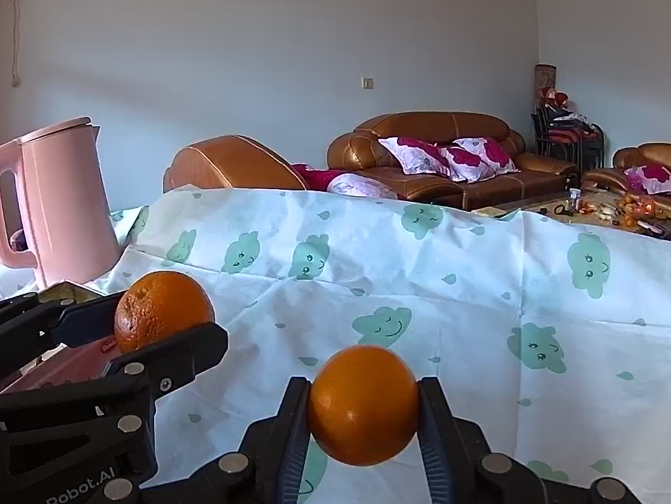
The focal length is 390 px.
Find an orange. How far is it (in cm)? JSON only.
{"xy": [364, 396], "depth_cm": 10.3}
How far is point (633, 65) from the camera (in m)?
2.808
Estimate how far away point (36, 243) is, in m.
0.378
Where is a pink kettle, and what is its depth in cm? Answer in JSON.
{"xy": [54, 164], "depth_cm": 35.5}
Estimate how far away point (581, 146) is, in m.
3.253
